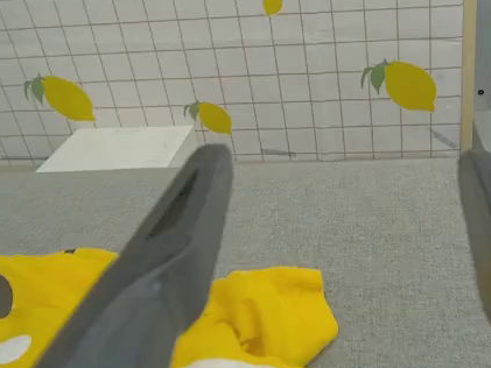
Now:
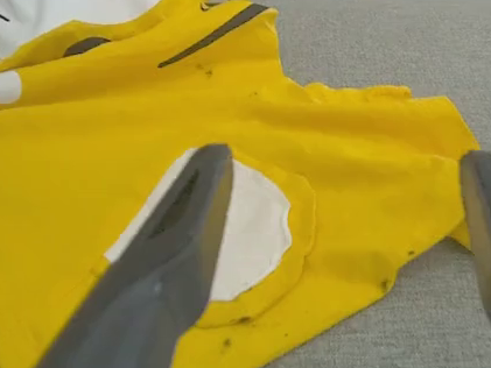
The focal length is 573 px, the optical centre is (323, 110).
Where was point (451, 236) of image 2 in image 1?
out of view
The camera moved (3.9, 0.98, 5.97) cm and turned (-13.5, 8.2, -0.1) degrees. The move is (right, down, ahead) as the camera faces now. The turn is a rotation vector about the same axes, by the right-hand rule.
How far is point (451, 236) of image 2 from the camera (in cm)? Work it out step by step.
Same point in image 1: out of view, so can't triangulate
Depth ≈ 22.2 cm
